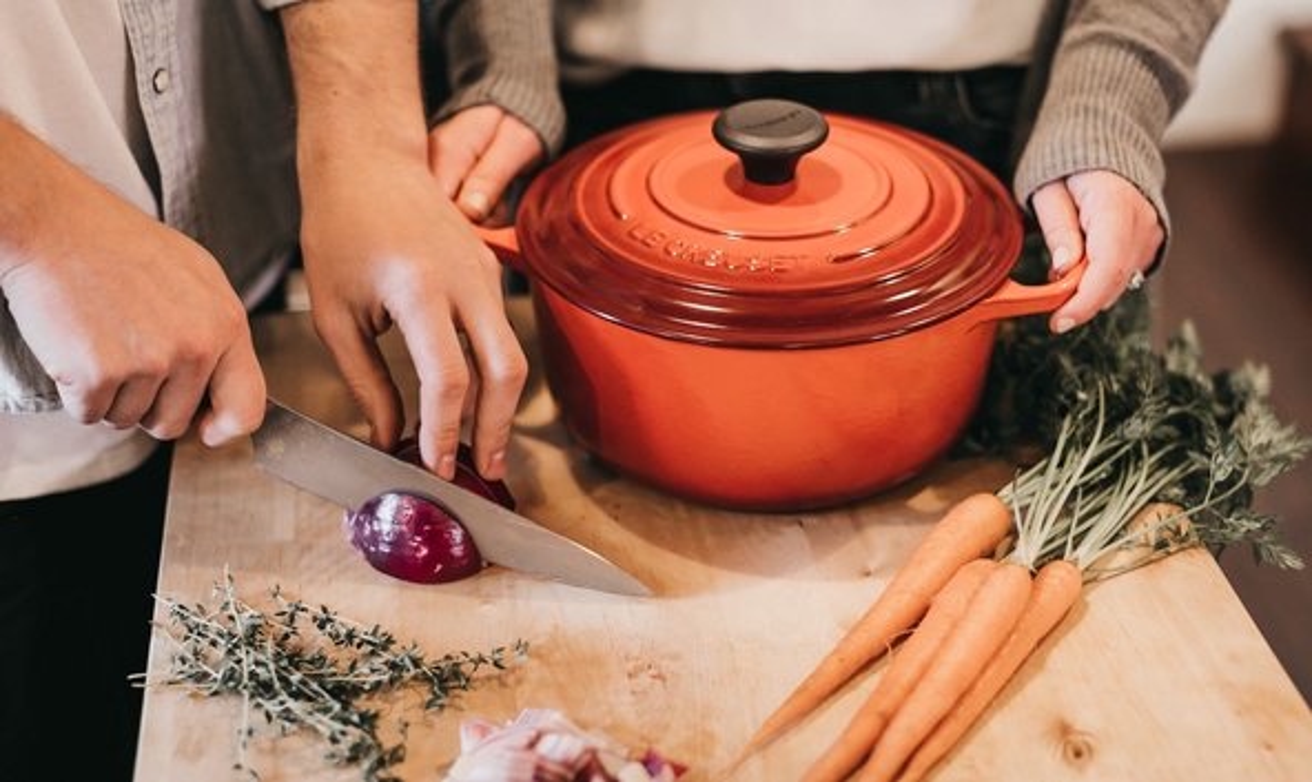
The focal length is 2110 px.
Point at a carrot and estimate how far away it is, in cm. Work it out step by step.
Position in the image: (894, 608)
Opposite edges: (732, 767), (998, 499)
Apparent span = sqrt((998 - 732)^2 + (767 - 499)^2) = 378 px
True span ≈ 18.2 cm
Depth = focal length * true span / apparent span = 2110 * 18.2 / 378 = 101.6 cm
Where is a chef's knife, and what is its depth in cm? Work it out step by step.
Position in the image: (382, 470)
Opposite edges: (258, 430), (648, 594)
Apparent span = sqrt((648 - 258)^2 + (594 - 430)^2) = 423 px
True span ≈ 20.6 cm
Depth = focal length * true span / apparent span = 2110 * 20.6 / 423 = 102.8 cm
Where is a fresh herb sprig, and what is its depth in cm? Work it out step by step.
Position in the image: (311, 674)
Opposite edges: (160, 630), (524, 656)
Apparent span = sqrt((524 - 160)^2 + (656 - 630)^2) = 365 px
True span ≈ 16.9 cm
Depth = focal length * true span / apparent span = 2110 * 16.9 / 365 = 97.7 cm
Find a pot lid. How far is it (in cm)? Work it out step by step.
Position in the image: (770, 229)
Opposite edges: (517, 224), (1018, 233)
Apparent span = sqrt((1018 - 517)^2 + (233 - 224)^2) = 501 px
True span ≈ 24.6 cm
Depth = focal length * true span / apparent span = 2110 * 24.6 / 501 = 103.6 cm
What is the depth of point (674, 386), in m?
1.020
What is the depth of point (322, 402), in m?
1.170
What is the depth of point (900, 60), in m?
1.193
